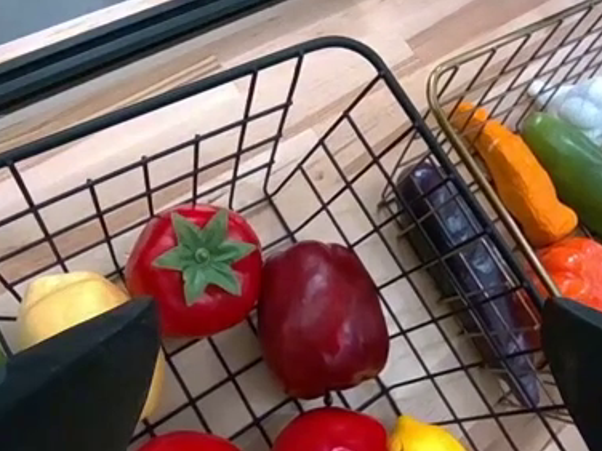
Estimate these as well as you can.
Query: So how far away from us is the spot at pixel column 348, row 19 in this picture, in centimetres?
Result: 40 centimetres
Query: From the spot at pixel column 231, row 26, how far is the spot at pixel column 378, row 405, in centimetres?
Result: 27 centimetres
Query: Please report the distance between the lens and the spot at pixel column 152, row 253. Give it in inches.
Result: 10 inches
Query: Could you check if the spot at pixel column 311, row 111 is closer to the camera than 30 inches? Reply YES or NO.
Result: YES
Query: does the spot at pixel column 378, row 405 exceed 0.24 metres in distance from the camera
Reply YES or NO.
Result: YES
